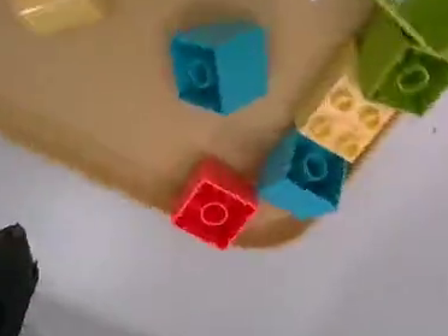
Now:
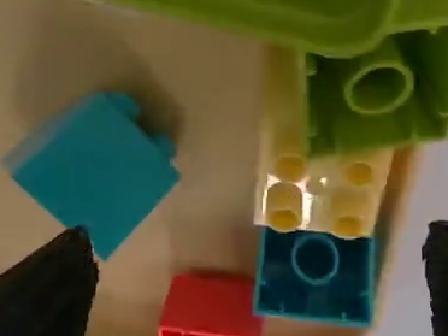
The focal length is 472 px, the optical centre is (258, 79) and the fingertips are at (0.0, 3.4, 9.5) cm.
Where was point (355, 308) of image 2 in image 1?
[328, 200]
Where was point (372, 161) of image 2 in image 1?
[381, 117]
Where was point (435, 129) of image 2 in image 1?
[417, 111]
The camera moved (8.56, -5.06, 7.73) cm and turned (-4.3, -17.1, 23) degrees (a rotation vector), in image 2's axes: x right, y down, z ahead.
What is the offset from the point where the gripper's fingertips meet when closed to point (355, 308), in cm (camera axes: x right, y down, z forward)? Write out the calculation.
Match in image 1: (328, 200)
Lens distortion: small
With the camera's turn undone = (328, 200) rotated by (4.3, 17.1, -23) degrees = (518, 105)
Disparity in y = 105 - 308 = -203 px
Pixels from centre = 105 - 79 = 26 px
Depth = (focal length * move down - pixels from centre * move ahead) / disparity = (472 * (-5.06) - 26 * 7.73) / (-203) = (-2388.32 - 200.98) / (-203) = -2589.3 / (-203) = 12.8 cm
Right of the camera = (x - centre x) * depth / focal length = (355 - 258) * 12.8 / 472 = 2.6 cm
Down from the camera = (y - centre y) * depth / focal length = (308 - 79) * 12.8 / 472 = 6.2 cm
From the fingertips = (right, down, depth) - fingertips = (2.6, 6.2, 12.8) - (0.0, 3.4, 9.5) = (2.6, 2.8, 3.3) cm
Between the fingers? no
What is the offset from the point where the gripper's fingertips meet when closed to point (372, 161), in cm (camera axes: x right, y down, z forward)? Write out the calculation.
Match in image 1: (381, 117)
Lens distortion: small
With the camera's turn undone = (381, 117) rotated by (4.3, 17.1, -23) degrees = (544, -4)
Disparity in x = 544 - 372 = 172 px
Pixels from centre = 544 - 258 = 286 px
Depth = (focal length * move right - pixels from centre * move ahead) / disparity = (472 * 8.56 - 286 * 7.73) / 172 = (4040.32 - 2210.78) / 172 = 1829.54 / 172 = 10.6 cm
Right of the camera = (x - centre x) * depth / focal length = (372 - 258) * 10.6 / 472 = 2.6 cm
Down from the camera = (y - centre y) * depth / focal length = (161 - 79) * 10.6 / 472 = 1.8 cm
From the fingertips = (right, down, depth) - fingertips = (2.6, 1.8, 10.6) - (0.0, 3.4, 9.5) = (2.6, -1.6, 1.1) cm
Between the fingers? no
